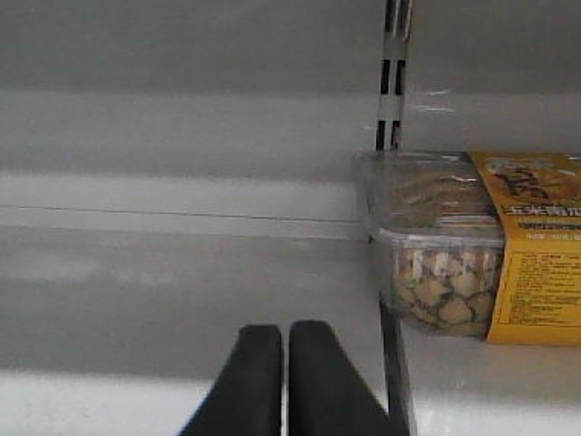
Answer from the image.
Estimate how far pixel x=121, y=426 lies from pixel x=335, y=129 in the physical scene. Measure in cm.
Around 28.9cm, point to point.
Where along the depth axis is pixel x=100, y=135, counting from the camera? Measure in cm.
Close to 61.9cm.
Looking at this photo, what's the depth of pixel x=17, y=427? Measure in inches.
17.1in.
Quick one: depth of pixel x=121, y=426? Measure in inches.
17.2in from the camera.
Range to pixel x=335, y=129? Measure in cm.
The camera is 60.6cm from pixel x=335, y=129.
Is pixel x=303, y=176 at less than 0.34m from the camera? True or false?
False
